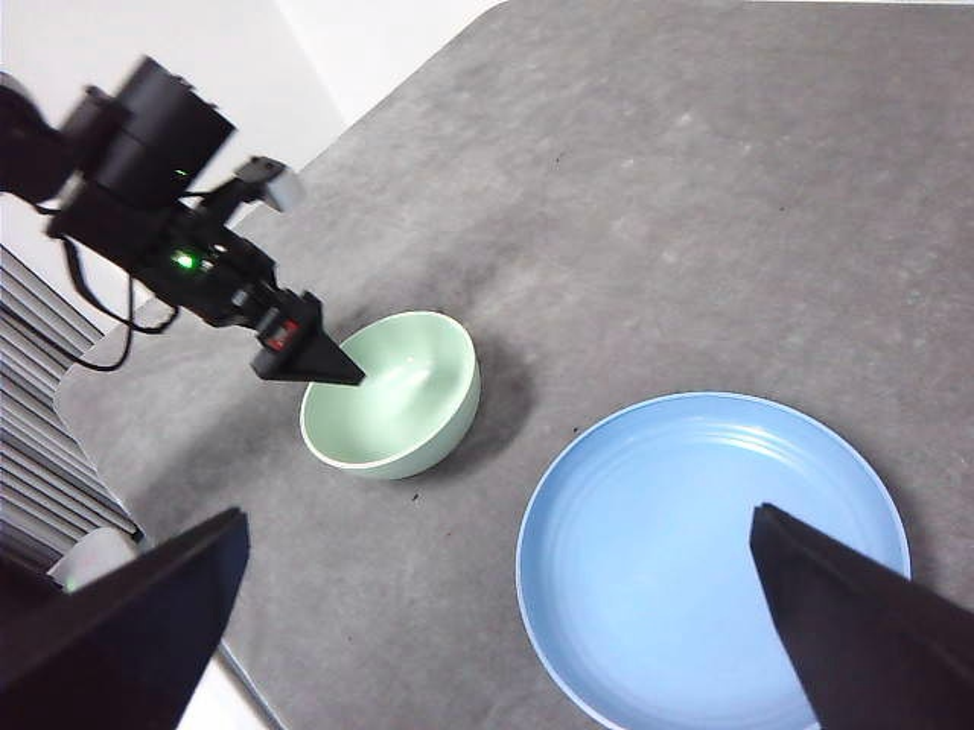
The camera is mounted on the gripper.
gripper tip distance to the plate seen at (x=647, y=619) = 28.1 cm
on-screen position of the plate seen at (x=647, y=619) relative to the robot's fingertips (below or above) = below
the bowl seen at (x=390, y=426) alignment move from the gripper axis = left 8.4 cm / down 16.6 cm
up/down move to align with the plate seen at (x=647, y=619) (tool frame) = down 19.1 cm
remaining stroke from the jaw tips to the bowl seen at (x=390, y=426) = 37.3 cm
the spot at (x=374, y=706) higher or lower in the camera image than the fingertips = lower
